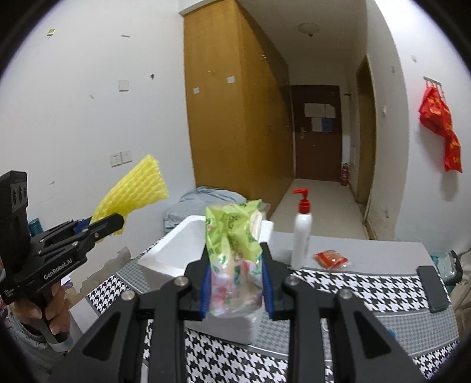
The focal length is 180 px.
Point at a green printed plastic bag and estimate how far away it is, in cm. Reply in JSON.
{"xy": [235, 250], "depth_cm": 10.7}
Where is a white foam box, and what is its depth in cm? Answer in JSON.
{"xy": [173, 253], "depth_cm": 30.1}
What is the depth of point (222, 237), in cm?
11.3
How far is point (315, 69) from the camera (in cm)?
272.8
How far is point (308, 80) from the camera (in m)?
2.90
